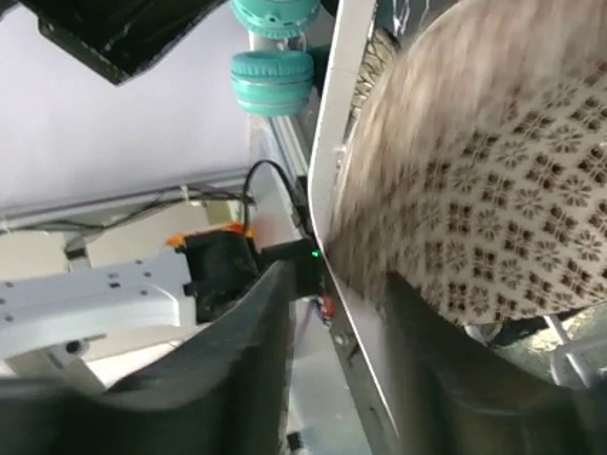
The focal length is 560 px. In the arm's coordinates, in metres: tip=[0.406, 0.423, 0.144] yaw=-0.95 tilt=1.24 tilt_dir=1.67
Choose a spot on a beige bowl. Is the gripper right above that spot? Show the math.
Beige bowl: at (549, 177)
Where the gripper would land: (463, 243)
Offset right in the image: about 0.002 m
Offset up in the image: about 0.017 m
Image right, in the arm's axes = (cos(yaw), sin(yaw)) = (cos(-0.95), sin(-0.95)) = (0.582, -0.813)
Image up, in the arm's axes = (-sin(yaw), cos(yaw)) = (0.813, 0.582)
Move = offset right * image right + offset up * image up = 0.002 * (0.582, -0.813) + 0.017 * (0.813, 0.582) = (0.015, 0.008) m
Target = tip + move = (0.406, 0.423) + (0.015, 0.008) = (0.421, 0.431) m
Distance to move = sqrt(0.015^2 + 0.008^2) = 0.017 m
Lined up (within 0.02 m)? 0.017 < 0.02, so yes
